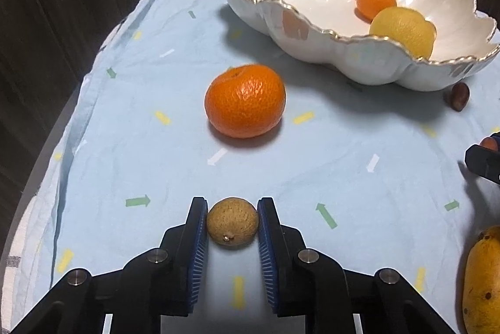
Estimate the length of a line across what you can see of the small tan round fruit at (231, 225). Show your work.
Real size ≈ 2.3 cm
Edge pixels: (228, 247), (237, 197)
Size in pixels = √((237 − 228)² + (247 − 197)²) = 51 px
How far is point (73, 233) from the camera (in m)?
0.127
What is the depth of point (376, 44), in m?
0.119
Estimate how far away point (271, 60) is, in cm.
20.7
